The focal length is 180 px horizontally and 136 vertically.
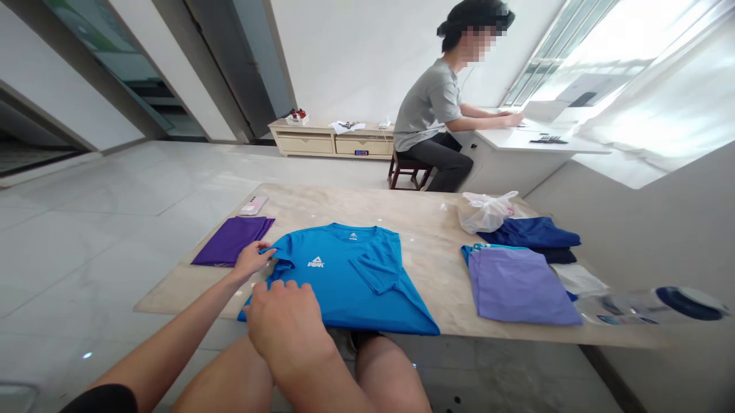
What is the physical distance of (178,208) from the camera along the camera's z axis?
1488 mm

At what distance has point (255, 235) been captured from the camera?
2.137 feet

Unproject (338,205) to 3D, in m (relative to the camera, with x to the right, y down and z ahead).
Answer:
(-0.115, -0.009, 0.807)

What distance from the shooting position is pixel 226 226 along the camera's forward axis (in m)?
0.677

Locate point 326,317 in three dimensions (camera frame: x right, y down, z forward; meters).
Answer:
(-0.095, 0.364, 0.444)

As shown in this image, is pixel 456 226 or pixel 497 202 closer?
pixel 497 202

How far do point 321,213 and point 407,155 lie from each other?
0.795 m

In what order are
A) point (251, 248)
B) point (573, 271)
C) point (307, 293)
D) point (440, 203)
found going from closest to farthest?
point (307, 293)
point (251, 248)
point (573, 271)
point (440, 203)

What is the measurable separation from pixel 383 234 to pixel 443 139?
3.731 feet

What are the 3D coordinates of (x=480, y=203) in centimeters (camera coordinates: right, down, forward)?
(41.2, -1.7, 63.3)

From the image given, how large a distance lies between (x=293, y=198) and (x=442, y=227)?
67.4 centimetres

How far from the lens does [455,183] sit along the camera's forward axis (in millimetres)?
1047

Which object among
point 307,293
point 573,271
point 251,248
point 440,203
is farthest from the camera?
point 440,203

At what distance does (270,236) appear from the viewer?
2.121 feet

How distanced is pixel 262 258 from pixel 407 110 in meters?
1.167

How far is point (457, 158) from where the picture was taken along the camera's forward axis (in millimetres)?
997

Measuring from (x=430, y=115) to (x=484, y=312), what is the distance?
119.6 centimetres

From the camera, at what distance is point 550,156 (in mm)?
856

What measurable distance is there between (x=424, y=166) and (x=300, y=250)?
3.448 feet

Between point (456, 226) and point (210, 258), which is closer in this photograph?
point (210, 258)

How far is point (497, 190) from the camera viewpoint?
3.418ft

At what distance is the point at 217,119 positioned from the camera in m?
2.091

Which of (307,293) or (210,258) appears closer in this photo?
(307,293)
